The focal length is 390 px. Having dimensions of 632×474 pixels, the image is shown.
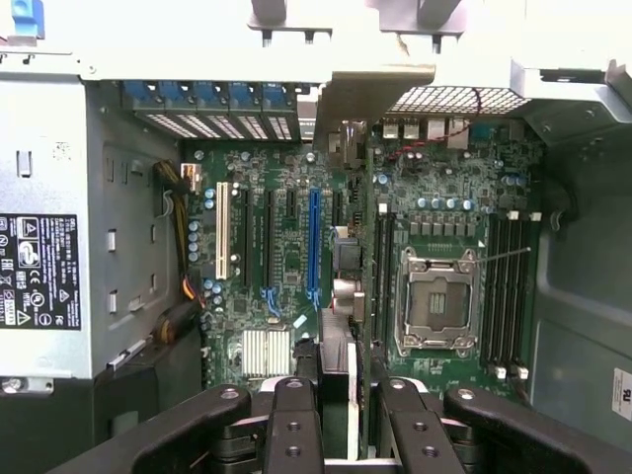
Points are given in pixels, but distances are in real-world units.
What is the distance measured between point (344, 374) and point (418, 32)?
0.346 m

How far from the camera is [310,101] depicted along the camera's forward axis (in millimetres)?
241

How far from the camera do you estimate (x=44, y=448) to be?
0.219m

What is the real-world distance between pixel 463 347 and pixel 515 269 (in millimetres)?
87

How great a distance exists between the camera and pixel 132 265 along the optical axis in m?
0.267

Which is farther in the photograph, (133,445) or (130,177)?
(130,177)

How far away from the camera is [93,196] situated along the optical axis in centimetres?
21.5

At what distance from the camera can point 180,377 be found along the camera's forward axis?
0.971 ft

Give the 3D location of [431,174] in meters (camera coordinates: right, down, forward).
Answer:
(0.105, -0.061, 0.351)

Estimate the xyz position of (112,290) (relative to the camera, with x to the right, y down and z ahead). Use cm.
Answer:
(-12.5, 3.0, 23.9)

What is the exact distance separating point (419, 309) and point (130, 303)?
9.52 inches

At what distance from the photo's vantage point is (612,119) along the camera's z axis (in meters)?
0.220

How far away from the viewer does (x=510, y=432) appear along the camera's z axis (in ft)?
0.302

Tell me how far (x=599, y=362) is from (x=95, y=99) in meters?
0.375

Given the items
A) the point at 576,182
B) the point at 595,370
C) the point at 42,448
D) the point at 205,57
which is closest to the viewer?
the point at 205,57

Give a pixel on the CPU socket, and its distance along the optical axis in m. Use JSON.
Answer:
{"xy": [434, 300], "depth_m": 0.358}

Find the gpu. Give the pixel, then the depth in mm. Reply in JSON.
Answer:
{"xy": [339, 345], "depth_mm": 135}

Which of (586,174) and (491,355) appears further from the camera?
(491,355)

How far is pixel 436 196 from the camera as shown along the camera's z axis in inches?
13.88
